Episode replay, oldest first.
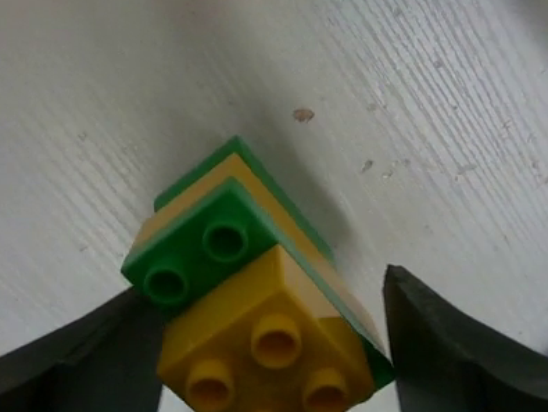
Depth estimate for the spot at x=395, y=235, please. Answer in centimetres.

17.0 cm.

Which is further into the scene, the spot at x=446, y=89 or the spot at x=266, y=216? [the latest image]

The spot at x=446, y=89.

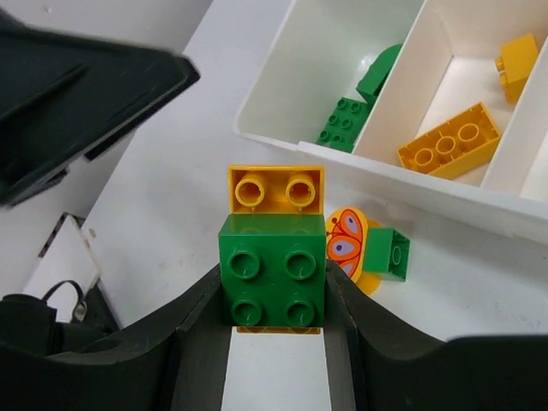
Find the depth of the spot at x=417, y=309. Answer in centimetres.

26.5 cm.

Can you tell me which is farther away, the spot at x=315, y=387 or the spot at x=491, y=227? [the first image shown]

The spot at x=491, y=227.

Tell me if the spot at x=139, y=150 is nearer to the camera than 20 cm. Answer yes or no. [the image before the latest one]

Yes.

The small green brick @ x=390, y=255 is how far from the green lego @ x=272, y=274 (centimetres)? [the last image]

16.3 cm.

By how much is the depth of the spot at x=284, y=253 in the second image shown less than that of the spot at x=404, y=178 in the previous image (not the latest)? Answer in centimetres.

4.8 cm.

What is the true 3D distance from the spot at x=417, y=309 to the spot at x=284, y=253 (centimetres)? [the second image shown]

18.6 cm.

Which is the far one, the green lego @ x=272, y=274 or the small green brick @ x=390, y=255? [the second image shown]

The small green brick.

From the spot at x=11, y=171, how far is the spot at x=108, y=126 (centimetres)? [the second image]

3.9 cm.

